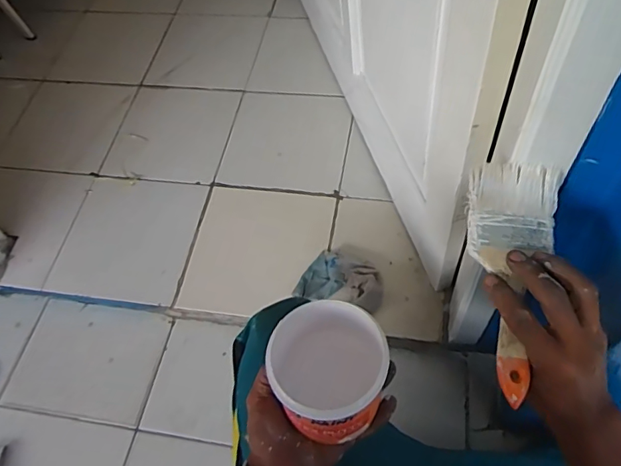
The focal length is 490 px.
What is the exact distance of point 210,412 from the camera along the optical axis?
0.990m

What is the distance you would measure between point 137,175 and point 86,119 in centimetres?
27.6

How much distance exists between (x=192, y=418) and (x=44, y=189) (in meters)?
0.729

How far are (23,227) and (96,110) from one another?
1.217 ft

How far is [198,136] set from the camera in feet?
4.143

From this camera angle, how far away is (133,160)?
1.258m

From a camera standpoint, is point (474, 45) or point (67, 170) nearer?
point (474, 45)

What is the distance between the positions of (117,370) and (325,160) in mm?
649

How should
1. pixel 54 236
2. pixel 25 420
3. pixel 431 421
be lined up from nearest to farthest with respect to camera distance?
pixel 431 421 → pixel 25 420 → pixel 54 236

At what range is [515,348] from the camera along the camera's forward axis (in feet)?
1.318

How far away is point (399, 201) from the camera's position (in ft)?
3.515

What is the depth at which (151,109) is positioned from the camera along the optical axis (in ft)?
4.412

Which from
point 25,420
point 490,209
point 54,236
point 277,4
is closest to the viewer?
point 490,209

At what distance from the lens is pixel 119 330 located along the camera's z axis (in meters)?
1.095

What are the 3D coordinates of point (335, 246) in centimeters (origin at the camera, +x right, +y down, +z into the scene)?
(5.7, 2.8, 105.8)

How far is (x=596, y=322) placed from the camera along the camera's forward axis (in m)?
0.384

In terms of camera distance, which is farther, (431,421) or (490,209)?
(431,421)

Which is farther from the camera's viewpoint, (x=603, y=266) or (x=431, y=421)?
(x=431, y=421)

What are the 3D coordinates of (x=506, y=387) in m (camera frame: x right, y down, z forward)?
(0.160, 0.125, 0.395)

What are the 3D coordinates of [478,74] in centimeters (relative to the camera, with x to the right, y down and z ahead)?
(16.8, -15.8, 46.9)

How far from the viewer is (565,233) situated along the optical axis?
0.531 metres

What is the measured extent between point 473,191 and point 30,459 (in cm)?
101.1

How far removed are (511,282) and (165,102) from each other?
3.807 ft
